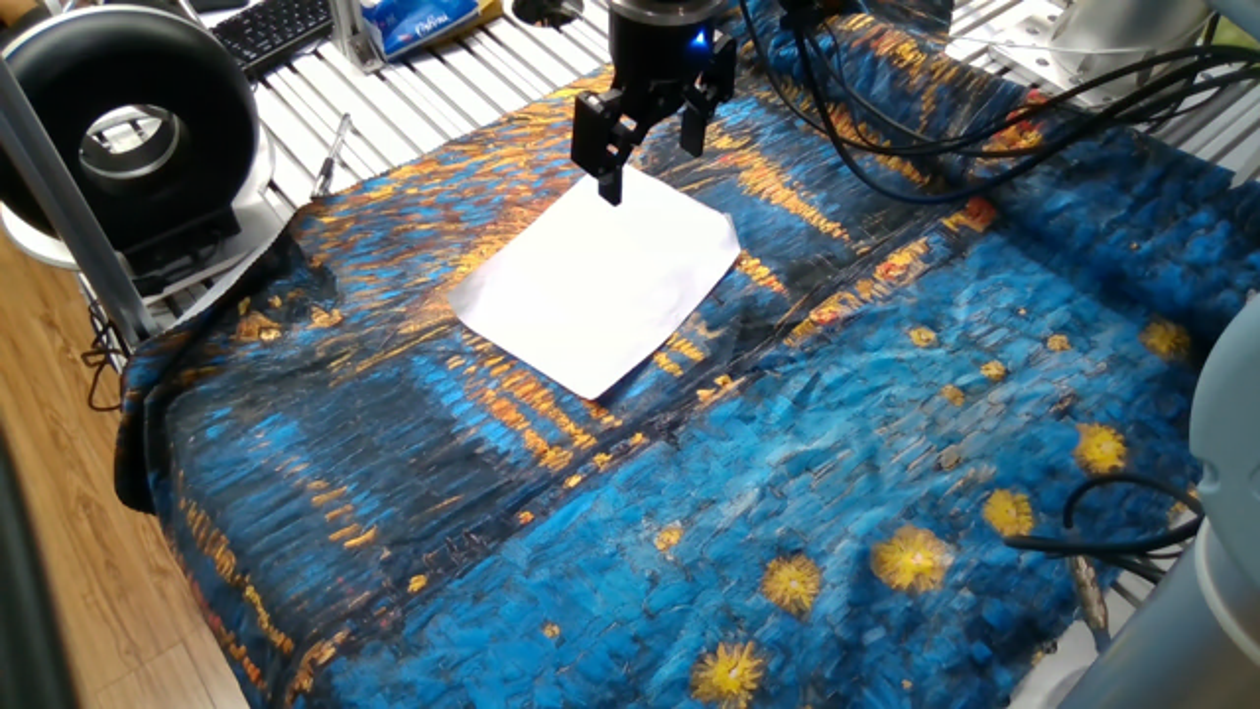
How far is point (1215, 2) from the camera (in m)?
0.36
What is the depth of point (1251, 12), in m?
0.35
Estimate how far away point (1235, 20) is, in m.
0.36
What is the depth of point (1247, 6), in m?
0.35
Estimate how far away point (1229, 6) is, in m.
0.36
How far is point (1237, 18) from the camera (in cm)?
36.0
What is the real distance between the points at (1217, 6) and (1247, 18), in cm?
1.5
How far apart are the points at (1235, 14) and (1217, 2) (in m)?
0.009
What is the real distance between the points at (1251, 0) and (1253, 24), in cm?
1.1
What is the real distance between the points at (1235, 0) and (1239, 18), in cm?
0.9
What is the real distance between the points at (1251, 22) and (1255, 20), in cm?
0.3
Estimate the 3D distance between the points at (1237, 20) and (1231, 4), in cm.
0.9
